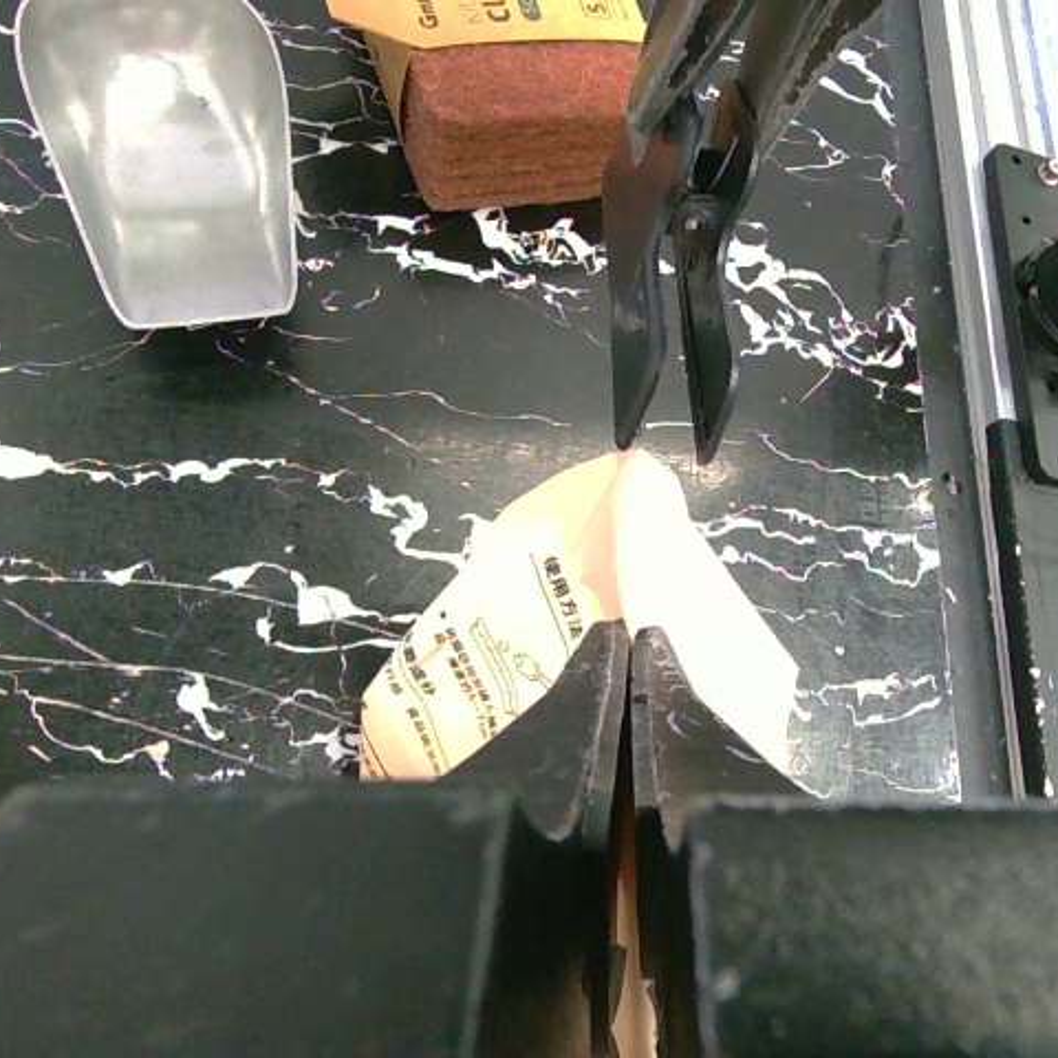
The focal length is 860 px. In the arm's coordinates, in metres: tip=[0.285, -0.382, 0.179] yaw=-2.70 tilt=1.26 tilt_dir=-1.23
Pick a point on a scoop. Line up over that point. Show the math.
Scoop: at (157, 98)
Going straight down, the gripper lands at: (485, 759)
Error right in the image ≈ -0.144 m
Error up in the image ≈ 0.233 m
Image right, in the arm's axes = (cos(yaw), sin(yaw)) = (cos(-2.70), sin(-2.70)) = (-0.904, -0.427)
Image up, in the arm's axes = (-sin(yaw), cos(yaw)) = (0.427, -0.904)
Move = error right · image right + error up · image up = -0.144 · (-0.904, -0.427) + 0.233 · (0.427, -0.904) = (0.230, -0.149) m
Target = tip + move = (0.285, -0.382) + (0.230, -0.149) = (0.515, -0.531) m
Distance to move = √(0.230² + (-0.149)²) = 0.274 m
Lined up to begin with (within 0.02 m)? 0.274 ≥ 0.02, so no
